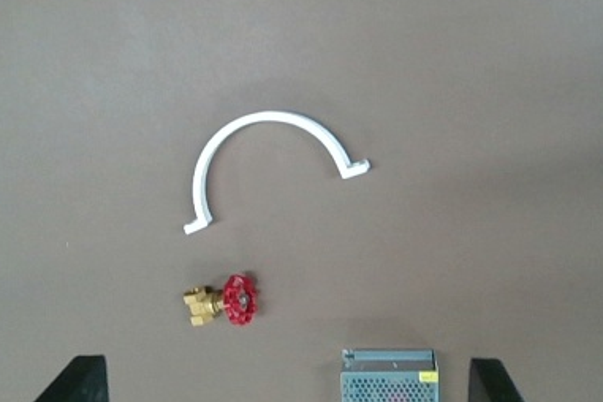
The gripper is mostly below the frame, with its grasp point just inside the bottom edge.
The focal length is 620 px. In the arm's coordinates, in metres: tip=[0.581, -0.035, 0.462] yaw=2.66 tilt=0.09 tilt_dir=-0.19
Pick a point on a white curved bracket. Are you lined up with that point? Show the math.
White curved bracket: at (347, 168)
Going straight down, the gripper lands at: (355, 171)
Offset right in the picture ≈ -0.007 m
Offset up in the picture ≈ 0.003 m
Picture right, in the arm's axes = (cos(yaw), sin(yaw)) = (cos(2.66), sin(2.66)) = (-0.886, 0.463)
Picture up, in the arm's axes = (-sin(yaw), cos(yaw)) = (-0.463, -0.886)
Move = offset right × picture right + offset up × picture up = -0.007 × (-0.886, 0.463) + 0.003 × (-0.463, -0.886) = (0.005, -0.006) m
Goal = tip + move = (0.581, -0.035) + (0.005, -0.006) = (0.586, -0.041) m
Distance to move = √(0.005² + (-0.006)²) = 0.008 m
Lined up (within 0.02 m)? 0.008 < 0.02, so yes
